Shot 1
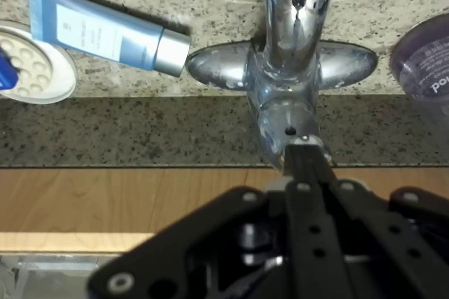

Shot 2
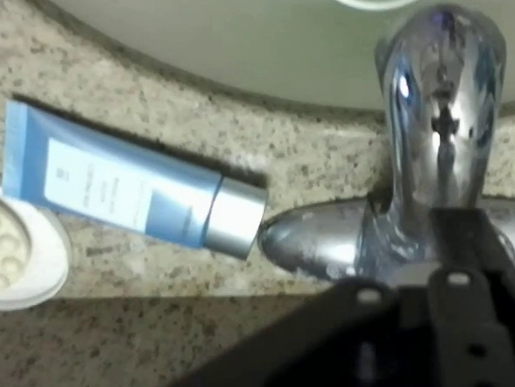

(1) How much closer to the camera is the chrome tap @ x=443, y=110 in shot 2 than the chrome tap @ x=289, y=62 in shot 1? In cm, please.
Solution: 3.2 centimetres
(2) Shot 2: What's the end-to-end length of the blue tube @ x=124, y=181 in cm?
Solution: 11.9 centimetres
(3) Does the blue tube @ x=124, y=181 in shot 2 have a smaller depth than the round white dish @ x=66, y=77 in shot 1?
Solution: Yes
